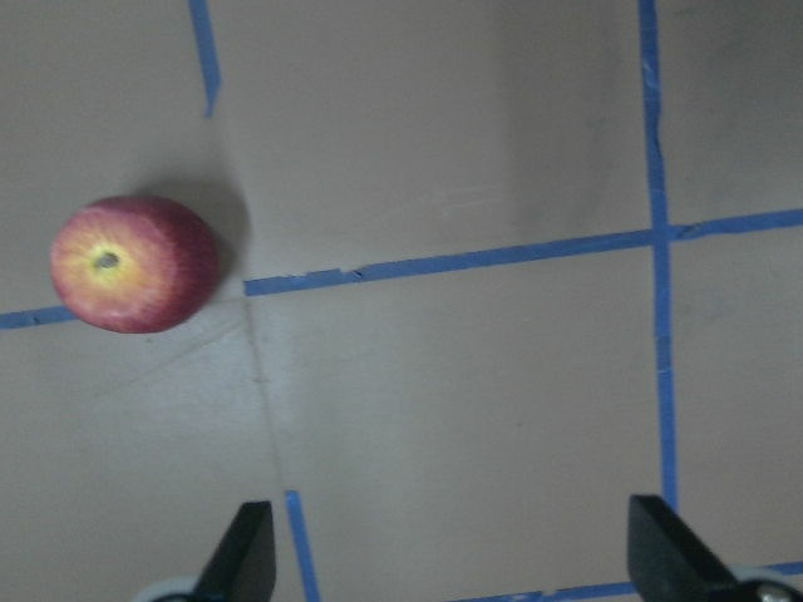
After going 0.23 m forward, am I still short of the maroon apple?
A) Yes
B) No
B

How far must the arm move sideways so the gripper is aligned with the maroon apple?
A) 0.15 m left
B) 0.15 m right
A

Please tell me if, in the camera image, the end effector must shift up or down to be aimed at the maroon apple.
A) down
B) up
B

